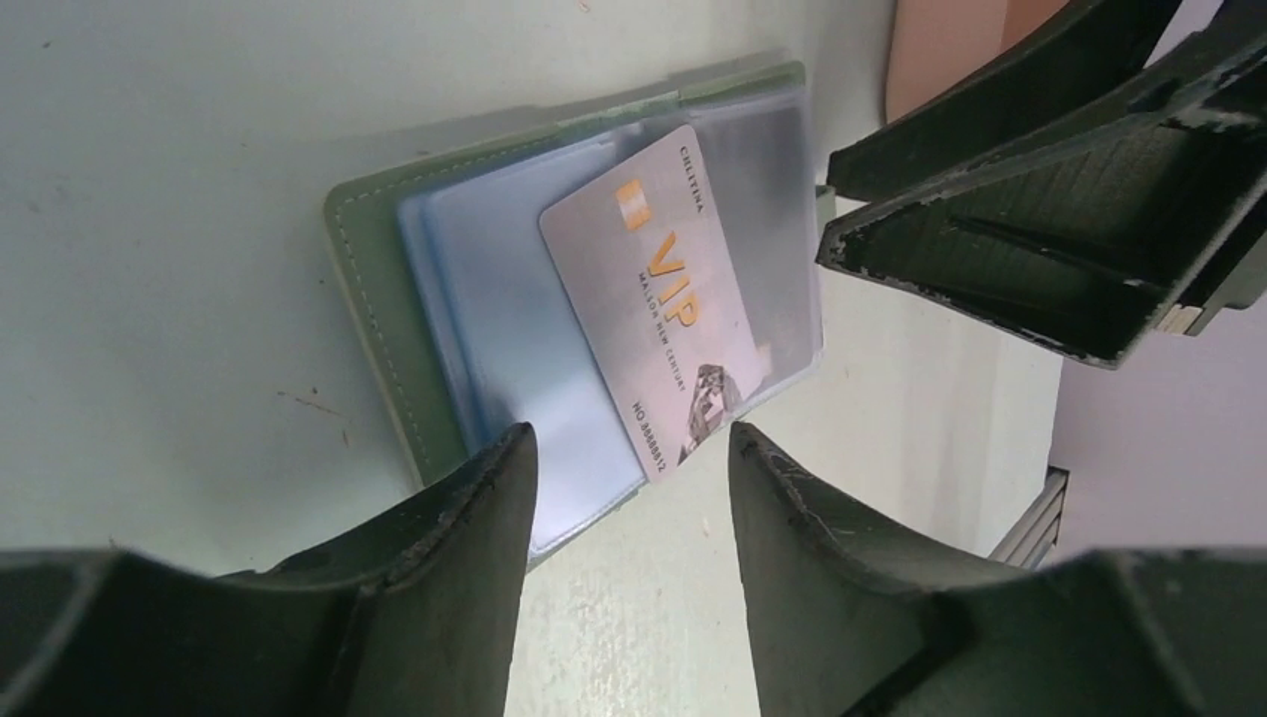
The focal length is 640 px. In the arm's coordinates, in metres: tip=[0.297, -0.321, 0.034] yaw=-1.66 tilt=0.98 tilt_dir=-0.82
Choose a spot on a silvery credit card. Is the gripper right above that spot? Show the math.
Silvery credit card: pixel (635, 242)
Where the gripper would land: (581, 421)
Offset right in the picture ≈ 0.016 m
Offset up in the picture ≈ 0.044 m
Picture right, in the arm's axes = (cos(yaw), sin(yaw)) = (cos(-1.66), sin(-1.66)) = (-0.089, -0.996)
Picture up, in the arm's axes = (-sin(yaw), cos(yaw)) = (0.996, -0.089)
Move = offset right * picture right + offset up * picture up = 0.016 * (-0.089, -0.996) + 0.044 * (0.996, -0.089) = (0.042, -0.020) m
Goal = tip + move = (0.297, -0.321) + (0.042, -0.020) = (0.339, -0.341) m
Length of the move = sqrt(0.042^2 + (-0.020)^2) = 0.047 m
Lined up (within 0.02 m)? 0.047 >= 0.02, so no
